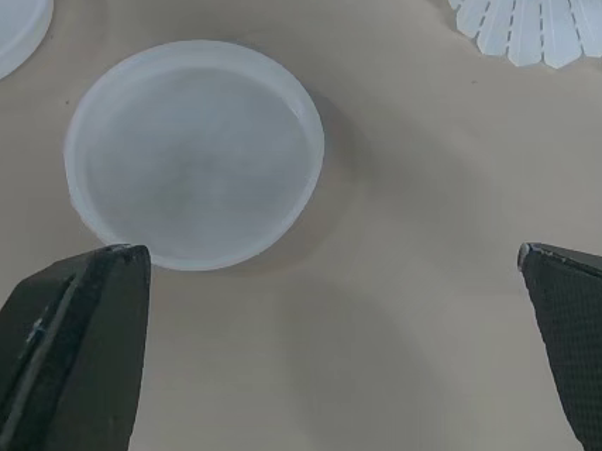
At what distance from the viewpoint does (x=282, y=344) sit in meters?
0.130

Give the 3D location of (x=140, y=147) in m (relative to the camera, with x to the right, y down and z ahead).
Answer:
(-0.042, -0.020, 0.145)

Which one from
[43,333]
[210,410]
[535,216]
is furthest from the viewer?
[535,216]

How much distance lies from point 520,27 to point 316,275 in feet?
0.341

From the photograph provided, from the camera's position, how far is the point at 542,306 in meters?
0.095

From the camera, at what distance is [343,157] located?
0.152 meters

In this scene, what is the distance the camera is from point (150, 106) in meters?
0.150

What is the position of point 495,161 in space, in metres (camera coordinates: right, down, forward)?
(0.054, -0.018, 0.158)

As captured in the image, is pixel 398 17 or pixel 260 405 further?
pixel 398 17

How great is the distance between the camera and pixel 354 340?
0.133 metres

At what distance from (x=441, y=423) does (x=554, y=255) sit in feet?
0.172

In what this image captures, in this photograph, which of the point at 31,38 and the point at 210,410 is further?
the point at 31,38

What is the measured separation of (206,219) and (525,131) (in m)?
0.095

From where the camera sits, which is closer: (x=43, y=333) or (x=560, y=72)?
(x=43, y=333)

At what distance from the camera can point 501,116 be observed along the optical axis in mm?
164

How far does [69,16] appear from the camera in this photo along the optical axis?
164mm

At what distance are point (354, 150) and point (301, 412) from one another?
0.229 feet

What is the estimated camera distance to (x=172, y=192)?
14.2 cm

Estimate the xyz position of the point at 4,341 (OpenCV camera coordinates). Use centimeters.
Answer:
(-3.2, 1.3, 6.0)

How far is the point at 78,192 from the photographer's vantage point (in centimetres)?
14.1

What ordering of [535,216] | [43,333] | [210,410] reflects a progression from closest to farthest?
[43,333] < [210,410] < [535,216]

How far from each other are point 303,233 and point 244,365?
0.118 ft

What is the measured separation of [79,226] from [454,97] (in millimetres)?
110
